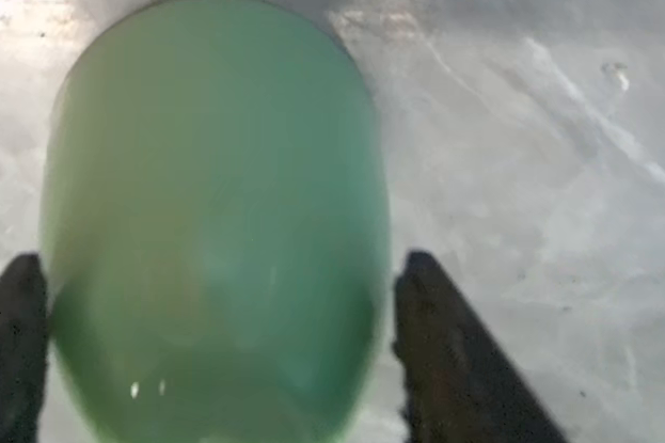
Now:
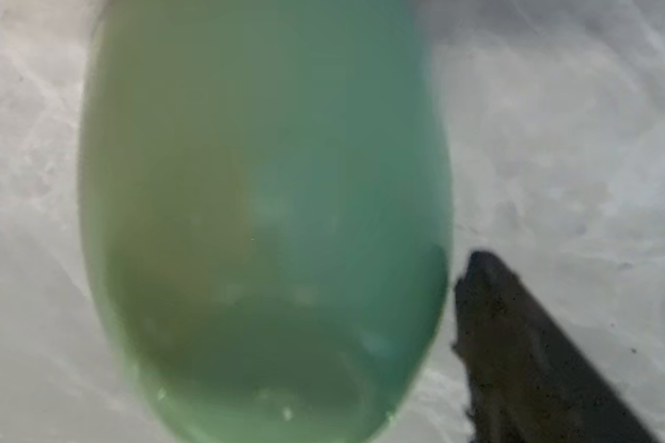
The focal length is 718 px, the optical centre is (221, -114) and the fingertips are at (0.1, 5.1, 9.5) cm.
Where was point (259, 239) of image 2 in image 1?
[208, 296]
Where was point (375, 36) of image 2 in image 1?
[313, 96]
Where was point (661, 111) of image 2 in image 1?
[586, 158]
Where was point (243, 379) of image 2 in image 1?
[189, 430]
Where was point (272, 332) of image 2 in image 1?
[219, 385]
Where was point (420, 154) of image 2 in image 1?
[359, 207]
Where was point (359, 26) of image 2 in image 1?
[288, 91]
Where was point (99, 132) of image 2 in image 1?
[58, 197]
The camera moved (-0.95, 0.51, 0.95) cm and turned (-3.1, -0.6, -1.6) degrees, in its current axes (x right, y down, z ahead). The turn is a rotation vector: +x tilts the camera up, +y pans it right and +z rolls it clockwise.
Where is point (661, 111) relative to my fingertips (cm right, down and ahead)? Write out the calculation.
Same point in image 1: (586, 158)
Lens distortion: small
With the camera's turn undone = (586, 158) rotated by (3.1, 0.6, 1.6) degrees = (581, 126)
Disparity in x = 581 - 661 = -80 px
Pixels from centre = 581 - 221 = 360 px
Depth = (focal length * move right - pixels from centre * move ahead) / disparity = (718 * (-0.95) - 360 * 0.95) / (-80) = (-682.1 - 342) / (-80) = -1024.1 / (-80) = 12.8 cm
Right of the camera ≈ 7.9 cm
Down from the camera ≈ 3.8 cm
Offset = (right, down, depth) - fingertips = (7.9, 3.8, 12.8) - (0.1, 5.1, 9.5) = (7.8, -1.3, 3.3) cm
Between the fingers? no
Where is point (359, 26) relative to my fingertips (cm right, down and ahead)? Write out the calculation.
Same point in image 1: (288, 91)
Lens distortion: small
With the camera's turn undone = (288, 91) rotated by (3.1, 0.6, 1.6) degrees = (289, 52)
Disparity in x = 289 - 359 = -70 px
Pixels from centre = 289 - 221 = 68 px
Depth = (focal length * move right - pixels from centre * move ahead) / disparity = (718 * (-0.95) - 68 * 0.95) / (-70) = (-682.1 - 64.6) / (-70) = -746.7 / (-70) = 10.7 cm
Right of the camera ≈ 2.1 cm
Down from the camera ≈ 1.9 cm
Offset = (right, down, depth) - fingertips = (2.1, 1.9, 10.7) - (0.1, 5.1, 9.5) = (2.0, -3.2, 1.2) cm
Between the fingers? no
